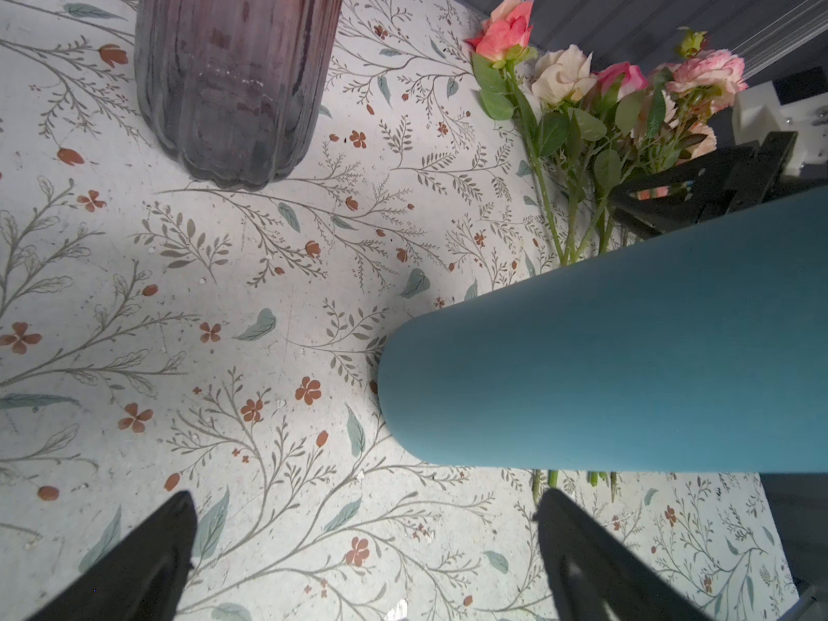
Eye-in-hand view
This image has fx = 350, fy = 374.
- left-right and up-down from the gripper axis to the vase at column 229, row 61: 6.0 cm left; 11.0 cm up
- the vase at column 229, row 61 ahead of fingertips along the gripper's pointing direction: 12.1 cm
